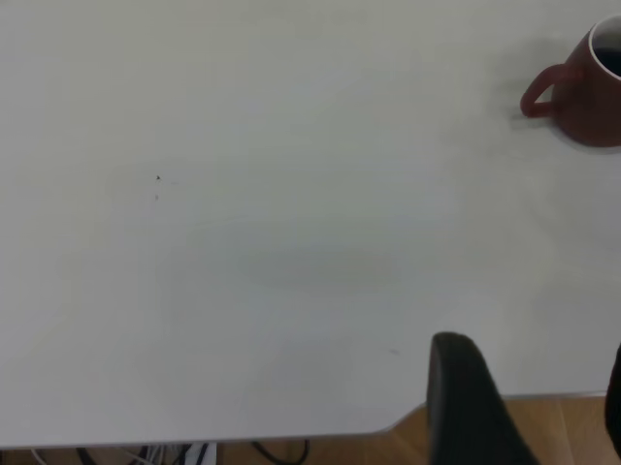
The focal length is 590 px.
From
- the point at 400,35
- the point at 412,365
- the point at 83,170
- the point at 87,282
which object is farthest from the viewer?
the point at 400,35

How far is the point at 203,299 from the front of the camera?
49.0 centimetres

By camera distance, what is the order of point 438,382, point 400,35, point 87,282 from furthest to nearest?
point 400,35 > point 87,282 > point 438,382

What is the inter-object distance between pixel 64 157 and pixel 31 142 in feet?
0.121

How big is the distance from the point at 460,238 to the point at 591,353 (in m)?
0.134

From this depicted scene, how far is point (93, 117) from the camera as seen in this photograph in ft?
1.870

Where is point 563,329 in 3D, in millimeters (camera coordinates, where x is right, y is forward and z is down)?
(195, 475, 72)

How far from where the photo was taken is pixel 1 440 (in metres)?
0.447

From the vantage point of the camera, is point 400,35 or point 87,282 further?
point 400,35

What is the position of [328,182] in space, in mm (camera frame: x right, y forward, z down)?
(10, 536, -52)

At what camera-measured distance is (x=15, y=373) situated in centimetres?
46.8

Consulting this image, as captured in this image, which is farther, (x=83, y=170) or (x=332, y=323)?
(x=83, y=170)

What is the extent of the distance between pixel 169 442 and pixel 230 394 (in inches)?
2.18

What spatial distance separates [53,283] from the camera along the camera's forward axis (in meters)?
0.499

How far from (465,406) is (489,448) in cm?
1.3

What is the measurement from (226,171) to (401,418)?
262mm

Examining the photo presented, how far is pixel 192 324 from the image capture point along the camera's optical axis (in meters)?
0.482

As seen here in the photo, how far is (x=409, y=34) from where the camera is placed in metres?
0.608

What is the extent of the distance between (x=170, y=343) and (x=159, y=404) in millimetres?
47

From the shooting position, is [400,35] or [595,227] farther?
[400,35]

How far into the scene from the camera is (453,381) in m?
0.101

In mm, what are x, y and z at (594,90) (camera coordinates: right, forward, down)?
(225, 488, -121)

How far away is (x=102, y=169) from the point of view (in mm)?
545
